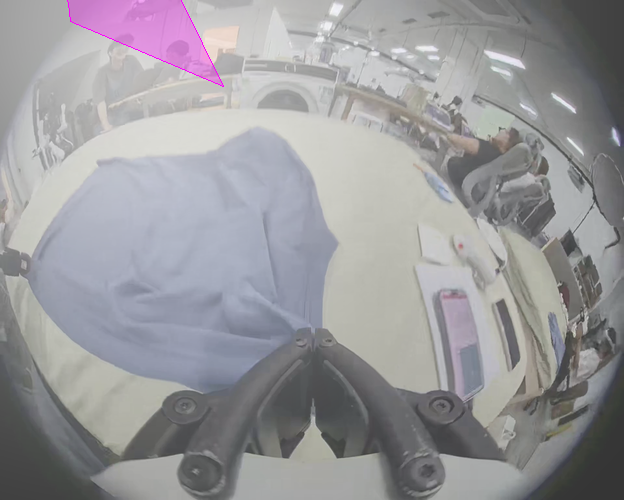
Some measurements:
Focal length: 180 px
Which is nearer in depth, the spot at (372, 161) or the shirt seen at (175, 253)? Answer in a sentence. The shirt seen at (175, 253) sits closer.
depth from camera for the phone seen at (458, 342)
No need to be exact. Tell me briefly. 17 centimetres.
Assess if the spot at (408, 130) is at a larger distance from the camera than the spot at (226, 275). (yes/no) yes
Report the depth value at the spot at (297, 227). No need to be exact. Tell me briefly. Estimated at 24 centimetres.
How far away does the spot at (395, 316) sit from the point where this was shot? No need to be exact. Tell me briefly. Somewhere near 20 centimetres.
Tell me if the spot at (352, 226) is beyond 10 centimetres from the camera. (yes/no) yes
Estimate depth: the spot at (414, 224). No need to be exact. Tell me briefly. 32 centimetres or so.
